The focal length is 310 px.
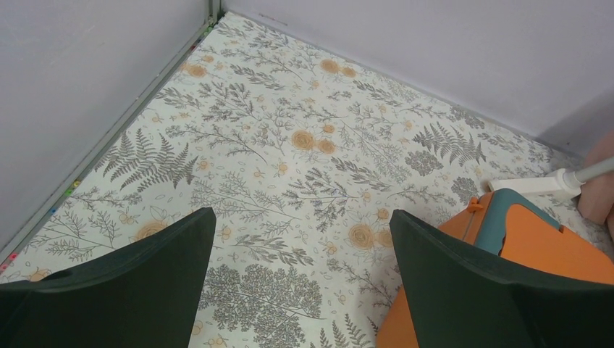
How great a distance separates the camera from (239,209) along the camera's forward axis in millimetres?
430

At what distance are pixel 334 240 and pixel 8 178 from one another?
38.8cm

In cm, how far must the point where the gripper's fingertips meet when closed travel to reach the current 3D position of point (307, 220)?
30.1

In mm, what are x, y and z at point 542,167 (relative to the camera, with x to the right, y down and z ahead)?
(480, -21, 631)

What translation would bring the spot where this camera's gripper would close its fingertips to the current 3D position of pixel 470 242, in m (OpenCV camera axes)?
(0.172, 0.049, 0.175)

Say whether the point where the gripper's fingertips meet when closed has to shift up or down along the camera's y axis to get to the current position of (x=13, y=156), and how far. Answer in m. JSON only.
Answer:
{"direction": "up", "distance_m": 0.042}

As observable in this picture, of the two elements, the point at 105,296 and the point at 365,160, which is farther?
the point at 365,160

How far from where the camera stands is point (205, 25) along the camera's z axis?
0.61 metres

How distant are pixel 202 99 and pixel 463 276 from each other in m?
0.50

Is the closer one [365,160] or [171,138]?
[171,138]

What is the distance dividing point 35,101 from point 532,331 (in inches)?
17.72

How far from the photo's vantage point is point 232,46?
1.934 feet

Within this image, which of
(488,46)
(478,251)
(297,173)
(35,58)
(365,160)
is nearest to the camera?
(478,251)

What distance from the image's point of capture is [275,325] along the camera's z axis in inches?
14.53

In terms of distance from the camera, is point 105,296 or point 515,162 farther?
point 515,162

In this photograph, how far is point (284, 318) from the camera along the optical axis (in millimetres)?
375

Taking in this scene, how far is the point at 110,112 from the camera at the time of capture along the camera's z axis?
456 mm

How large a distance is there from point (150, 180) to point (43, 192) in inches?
4.76

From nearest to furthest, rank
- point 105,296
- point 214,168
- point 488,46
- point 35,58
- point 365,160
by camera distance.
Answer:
point 105,296 < point 35,58 < point 214,168 < point 365,160 < point 488,46

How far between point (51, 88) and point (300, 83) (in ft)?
1.21

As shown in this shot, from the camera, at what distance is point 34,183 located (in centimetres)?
36.9

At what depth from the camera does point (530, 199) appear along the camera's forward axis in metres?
0.58

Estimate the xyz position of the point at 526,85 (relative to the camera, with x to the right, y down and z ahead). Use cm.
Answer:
(42.9, -18.1, 60.7)

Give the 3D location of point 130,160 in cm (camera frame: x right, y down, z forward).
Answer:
(-24.7, -2.3, 42.9)

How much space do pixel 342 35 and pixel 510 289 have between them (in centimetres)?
65.0

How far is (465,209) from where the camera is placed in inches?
15.09

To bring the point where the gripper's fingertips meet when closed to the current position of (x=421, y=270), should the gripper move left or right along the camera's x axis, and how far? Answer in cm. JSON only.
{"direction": "right", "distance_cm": 4.3}
